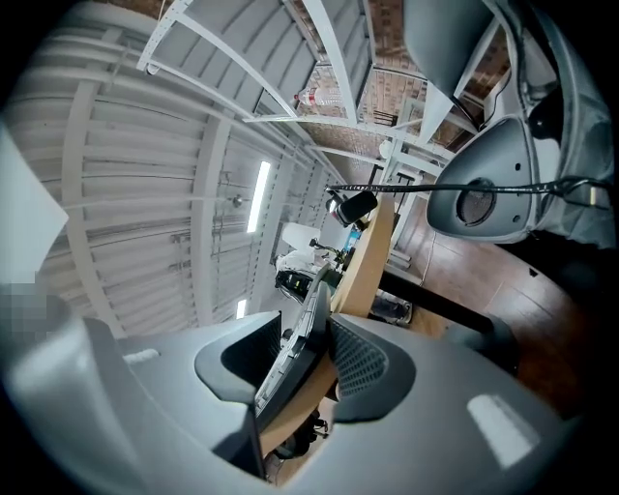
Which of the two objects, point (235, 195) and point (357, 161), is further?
point (357, 161)

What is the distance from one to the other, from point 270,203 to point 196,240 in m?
2.042

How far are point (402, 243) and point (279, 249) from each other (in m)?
3.594

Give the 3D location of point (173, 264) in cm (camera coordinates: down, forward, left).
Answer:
(31.3, 191.7, 226.0)

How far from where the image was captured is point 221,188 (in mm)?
2252

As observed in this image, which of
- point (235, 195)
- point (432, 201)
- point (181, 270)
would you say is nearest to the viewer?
point (432, 201)

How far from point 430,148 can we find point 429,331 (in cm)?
124.4

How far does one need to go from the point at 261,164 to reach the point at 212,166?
0.750 metres

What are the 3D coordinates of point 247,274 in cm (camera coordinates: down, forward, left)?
(82.5, 401.7, 179.9)

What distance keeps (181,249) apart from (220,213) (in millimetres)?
944

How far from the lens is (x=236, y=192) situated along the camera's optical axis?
257.4 centimetres

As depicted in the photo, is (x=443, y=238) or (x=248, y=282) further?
(x=248, y=282)

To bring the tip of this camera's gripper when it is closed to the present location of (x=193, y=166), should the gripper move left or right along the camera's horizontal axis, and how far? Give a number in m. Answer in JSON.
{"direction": "left", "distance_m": 1.673}

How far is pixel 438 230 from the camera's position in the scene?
1.344 feet

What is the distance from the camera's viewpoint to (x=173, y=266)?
1.928 metres

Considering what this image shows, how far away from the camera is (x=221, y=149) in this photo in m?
1.632

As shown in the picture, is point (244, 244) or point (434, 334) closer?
point (434, 334)

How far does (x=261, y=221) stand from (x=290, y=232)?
121.60 inches

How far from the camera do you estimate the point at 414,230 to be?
2209 millimetres

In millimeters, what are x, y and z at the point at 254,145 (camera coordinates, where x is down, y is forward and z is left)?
(-1914, 2383, 1037)

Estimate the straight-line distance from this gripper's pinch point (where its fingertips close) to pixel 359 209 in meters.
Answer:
0.243

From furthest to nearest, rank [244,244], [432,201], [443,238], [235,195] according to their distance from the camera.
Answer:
[244,244] → [235,195] → [443,238] → [432,201]

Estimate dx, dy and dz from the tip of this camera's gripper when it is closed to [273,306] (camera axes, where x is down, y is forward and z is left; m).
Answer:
(2.351, 5.298, 1.403)

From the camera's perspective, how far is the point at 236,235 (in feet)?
10.066

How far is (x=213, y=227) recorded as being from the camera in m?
2.442

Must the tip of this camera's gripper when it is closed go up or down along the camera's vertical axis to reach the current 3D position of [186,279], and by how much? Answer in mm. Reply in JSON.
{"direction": "down", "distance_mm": 589}

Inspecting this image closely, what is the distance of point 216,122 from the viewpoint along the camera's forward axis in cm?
140.9
